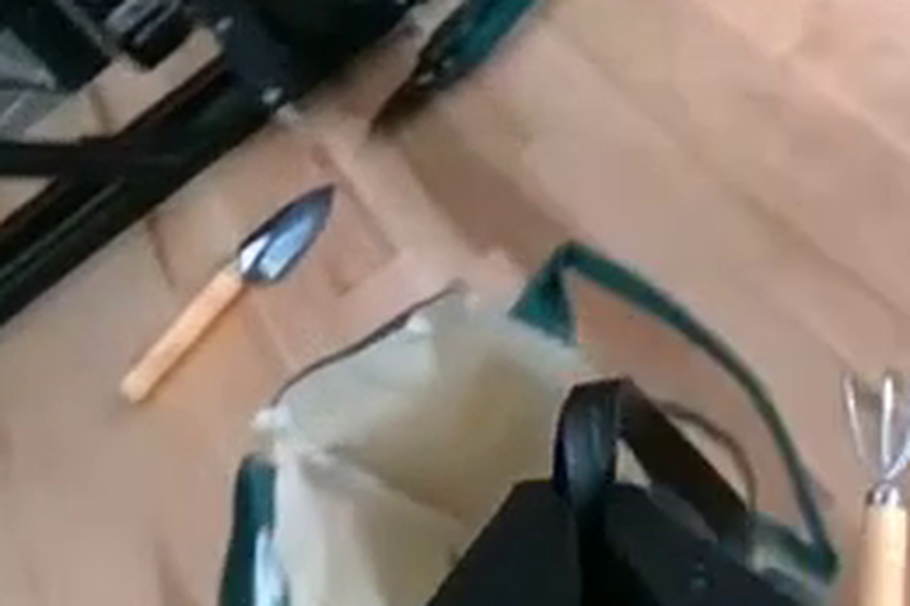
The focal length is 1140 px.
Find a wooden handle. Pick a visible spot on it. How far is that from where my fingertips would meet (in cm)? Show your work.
Where the fingertips would meet: pixel (594, 522), depth ≈ 10.9 cm
Wooden handle: pixel (222, 292), depth ≈ 68.2 cm
Forward = object depth - fingertip depth = 68.2 - 10.9 = 57.3 cm
Right of the fingertips ≈ -16.9 cm
Down from the fingertips ≈ -4.1 cm
Distance = sqrt(forward^2 + right^2 + down^2) = sqrt(57.3^2 + (-16.9)^2 + (-4.1)^2) = 59.9 cm
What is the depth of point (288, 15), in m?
0.74
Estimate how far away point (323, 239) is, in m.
0.68
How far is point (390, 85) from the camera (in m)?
0.73
